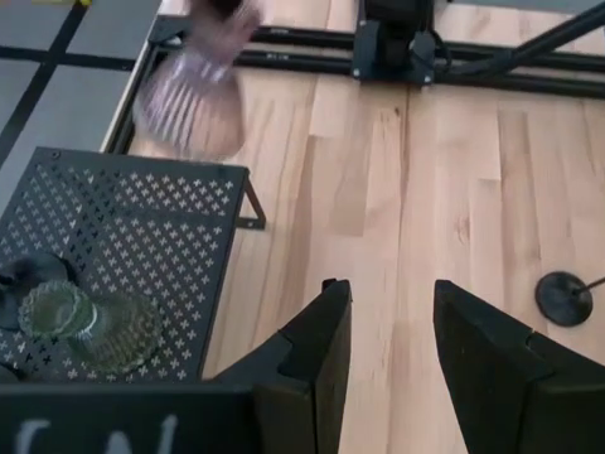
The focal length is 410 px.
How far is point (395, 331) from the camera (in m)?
0.483
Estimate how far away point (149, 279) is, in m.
0.362
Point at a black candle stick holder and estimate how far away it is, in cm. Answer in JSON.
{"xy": [39, 269], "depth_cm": 34.7}
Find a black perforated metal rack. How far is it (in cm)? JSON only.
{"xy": [134, 215], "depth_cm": 38.7}
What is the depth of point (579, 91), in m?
0.629
